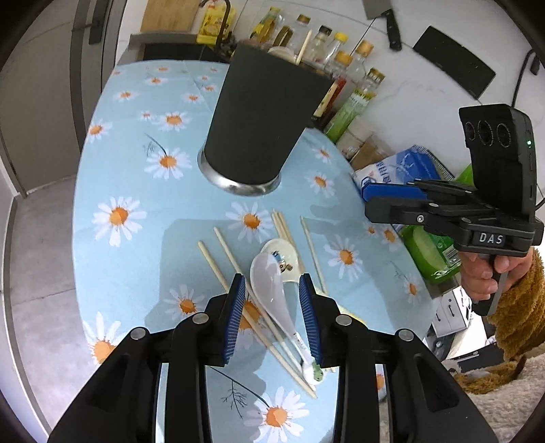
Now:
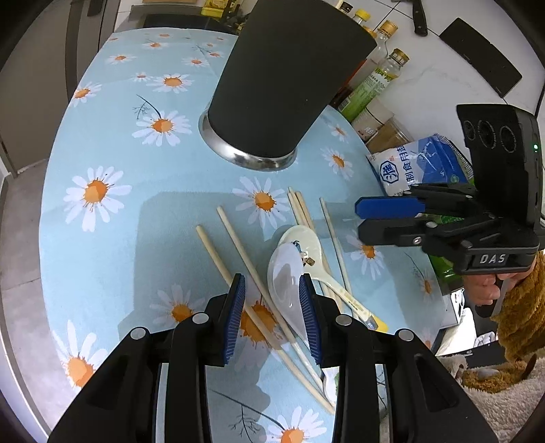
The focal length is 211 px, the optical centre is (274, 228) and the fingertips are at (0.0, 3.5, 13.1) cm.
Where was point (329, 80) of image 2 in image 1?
[295, 120]
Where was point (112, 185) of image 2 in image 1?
[132, 211]
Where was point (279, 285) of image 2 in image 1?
[261, 287]
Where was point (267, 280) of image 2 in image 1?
[252, 282]
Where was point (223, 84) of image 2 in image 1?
[216, 122]
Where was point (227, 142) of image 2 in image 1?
[220, 173]
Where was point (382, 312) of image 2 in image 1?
[363, 312]
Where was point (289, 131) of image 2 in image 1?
[270, 161]
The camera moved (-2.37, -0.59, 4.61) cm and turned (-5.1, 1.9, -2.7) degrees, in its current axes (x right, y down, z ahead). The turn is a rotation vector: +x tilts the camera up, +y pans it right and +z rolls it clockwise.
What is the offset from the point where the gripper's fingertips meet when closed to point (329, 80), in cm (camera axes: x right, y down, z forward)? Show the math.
Match in image 1: (295, 120)
Lens distortion: too large to triangulate
Estimated depth ≈ 13.2 cm
Right of the camera ≈ 4.4 cm
Down from the camera ≈ -11.7 cm
Offset = (right, down, depth) - fingertips = (4.4, -11.7, 13.2) - (0.0, 3.5, 13.1) = (4.4, -15.2, 0.1) cm
Would the fingertips close on that exact spot? no
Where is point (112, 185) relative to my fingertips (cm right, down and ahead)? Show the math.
Match in image 1: (132, 211)
Lens distortion: too large to triangulate
Estimated depth ≈ 12.9 cm
Right of the camera ≈ -12.8 cm
Down from the camera ≈ -3.4 cm
Offset = (right, down, depth) - fingertips = (-12.8, -3.4, 12.9) - (0.0, 3.5, 13.1) = (-12.8, -6.9, -0.2) cm
Would the fingertips close on that exact spot? no
